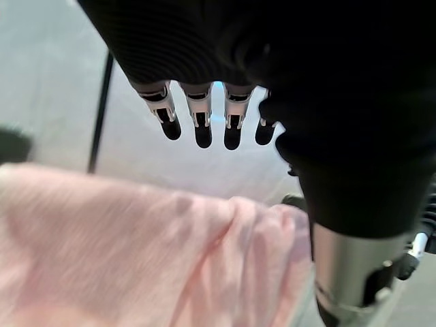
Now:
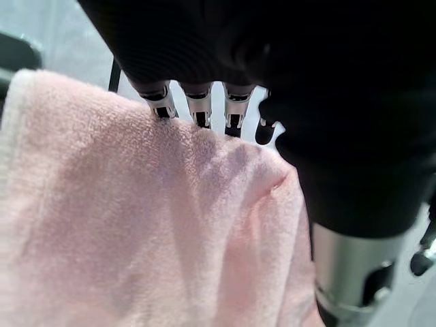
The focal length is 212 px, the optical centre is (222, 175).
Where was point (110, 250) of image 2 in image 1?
[84, 285]
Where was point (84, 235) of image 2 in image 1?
[60, 272]
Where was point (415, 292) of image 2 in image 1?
[384, 313]
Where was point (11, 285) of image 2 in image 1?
out of view
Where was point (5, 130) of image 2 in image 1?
out of view
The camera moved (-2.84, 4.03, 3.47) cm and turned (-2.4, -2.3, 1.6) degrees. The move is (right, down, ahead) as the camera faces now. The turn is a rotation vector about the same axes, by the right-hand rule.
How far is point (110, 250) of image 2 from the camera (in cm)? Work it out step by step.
Same point in image 1: (84, 285)
Lens distortion: small
Without the rotation = (84, 285) rotated by (2.4, 2.3, -1.6) degrees = (101, 275)
Disparity in y = 275 - 250 = 25 px
Pixels from centre = 275 - 175 = 100 px
Depth = (focal length × move down - pixels from centre × move ahead) / disparity = (212 × 4.03 - 100 × 3.47) / 25 = (854.36 - 347) / 25 = 507.36 / 25 = 20.3 cm
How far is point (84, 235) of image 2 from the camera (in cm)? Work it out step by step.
Same point in image 1: (60, 272)
Lens distortion: small
Without the rotation = (60, 272) rotated by (2.4, 2.3, -1.6) degrees = (78, 263)
Disparity in y = 263 - 235 = 28 px
Pixels from centre = 263 - 175 = 88 px
Depth = (focal length × move down - pixels from centre × move ahead) / disparity = (212 × 4.03 - 88 × 3.47) / 28 = (854.36 - 305.36) / 28 = 549 / 28 = 19.6 cm
